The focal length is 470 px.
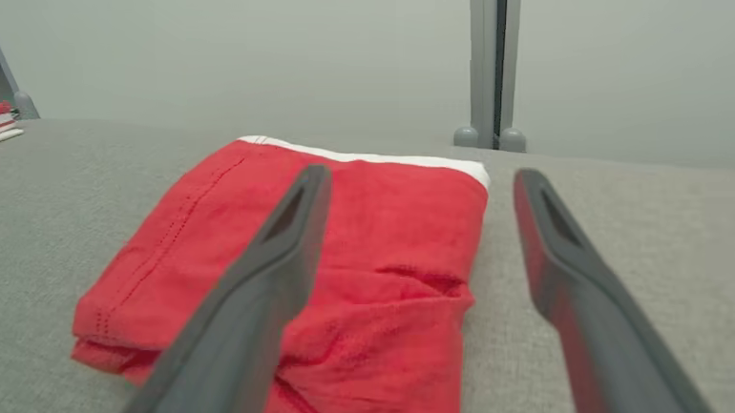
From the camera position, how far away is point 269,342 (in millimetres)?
78

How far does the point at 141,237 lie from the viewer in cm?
23.9

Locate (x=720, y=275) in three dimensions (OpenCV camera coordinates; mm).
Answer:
(200, 40, 244)

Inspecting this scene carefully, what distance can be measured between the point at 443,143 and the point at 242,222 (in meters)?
0.52

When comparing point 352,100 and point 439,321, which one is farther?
point 352,100

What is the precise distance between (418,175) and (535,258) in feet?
0.56

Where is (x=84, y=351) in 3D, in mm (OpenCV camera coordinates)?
(-115, 59, 210)

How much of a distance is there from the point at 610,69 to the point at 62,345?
61.3 centimetres

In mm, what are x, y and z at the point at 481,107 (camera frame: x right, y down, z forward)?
(167, -147, 662)

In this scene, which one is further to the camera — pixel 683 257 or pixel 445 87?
pixel 445 87

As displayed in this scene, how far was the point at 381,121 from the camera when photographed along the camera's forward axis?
2.413 feet

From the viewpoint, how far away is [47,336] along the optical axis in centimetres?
27.1

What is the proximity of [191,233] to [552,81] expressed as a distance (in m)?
0.53

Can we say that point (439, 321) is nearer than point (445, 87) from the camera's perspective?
Yes

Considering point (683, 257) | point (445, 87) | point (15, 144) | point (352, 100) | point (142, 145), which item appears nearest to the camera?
point (683, 257)

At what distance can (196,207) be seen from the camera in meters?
0.25

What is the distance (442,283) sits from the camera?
220 mm

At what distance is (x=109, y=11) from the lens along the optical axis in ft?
2.68

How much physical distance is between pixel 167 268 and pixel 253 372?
17.1 cm

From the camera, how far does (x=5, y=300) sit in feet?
0.98

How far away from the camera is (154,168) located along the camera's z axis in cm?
42.4

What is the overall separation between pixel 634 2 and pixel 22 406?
646 millimetres

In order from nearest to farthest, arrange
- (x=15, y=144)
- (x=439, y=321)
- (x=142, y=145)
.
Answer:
(x=439, y=321)
(x=142, y=145)
(x=15, y=144)
